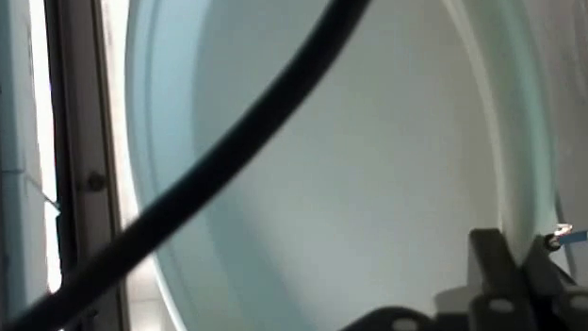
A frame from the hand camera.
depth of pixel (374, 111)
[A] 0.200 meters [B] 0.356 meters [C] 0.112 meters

A

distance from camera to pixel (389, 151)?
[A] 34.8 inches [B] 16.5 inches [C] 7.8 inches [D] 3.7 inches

C

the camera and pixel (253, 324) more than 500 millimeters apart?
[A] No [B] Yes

A

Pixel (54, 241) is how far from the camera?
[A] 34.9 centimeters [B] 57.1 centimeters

A

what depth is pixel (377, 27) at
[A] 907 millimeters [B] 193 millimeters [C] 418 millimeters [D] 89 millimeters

B

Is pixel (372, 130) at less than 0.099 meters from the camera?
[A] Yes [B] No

B

